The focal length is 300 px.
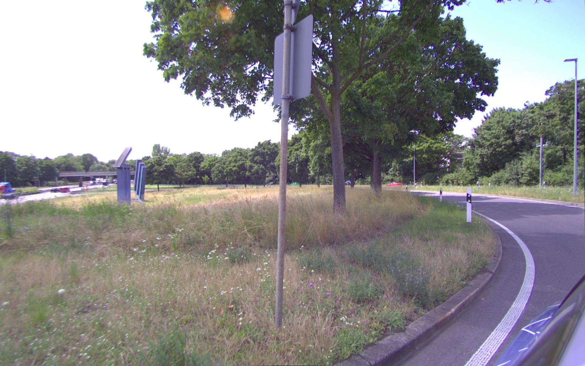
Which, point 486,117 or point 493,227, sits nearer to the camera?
point 493,227

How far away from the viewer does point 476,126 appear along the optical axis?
2073 inches

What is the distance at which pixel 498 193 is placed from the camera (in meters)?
27.6

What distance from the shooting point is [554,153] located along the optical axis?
3941cm

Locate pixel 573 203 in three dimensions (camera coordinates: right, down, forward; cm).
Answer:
(1580, 128, 1676)

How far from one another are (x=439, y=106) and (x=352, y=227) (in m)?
10.6

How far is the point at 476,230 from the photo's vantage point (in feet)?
27.2

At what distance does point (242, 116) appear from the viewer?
43.4 ft

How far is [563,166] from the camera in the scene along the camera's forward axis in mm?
38806

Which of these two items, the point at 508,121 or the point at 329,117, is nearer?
the point at 329,117

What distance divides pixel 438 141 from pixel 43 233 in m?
67.0

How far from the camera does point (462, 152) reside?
5888 cm

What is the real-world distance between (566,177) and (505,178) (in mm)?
8935

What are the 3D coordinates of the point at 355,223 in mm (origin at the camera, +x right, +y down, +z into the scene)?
(1670, 1058, 7546)

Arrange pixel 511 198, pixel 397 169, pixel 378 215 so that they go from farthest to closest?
1. pixel 397 169
2. pixel 511 198
3. pixel 378 215

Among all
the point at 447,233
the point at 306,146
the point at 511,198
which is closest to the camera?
the point at 447,233

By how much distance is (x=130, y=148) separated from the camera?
69852 mm

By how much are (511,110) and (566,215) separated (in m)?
57.1

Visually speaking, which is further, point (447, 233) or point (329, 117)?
point (329, 117)

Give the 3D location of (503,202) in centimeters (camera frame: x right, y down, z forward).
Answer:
(1409, 141, 1979)

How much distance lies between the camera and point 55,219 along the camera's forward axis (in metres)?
6.72

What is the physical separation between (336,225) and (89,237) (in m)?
4.94

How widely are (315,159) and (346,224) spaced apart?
22120mm
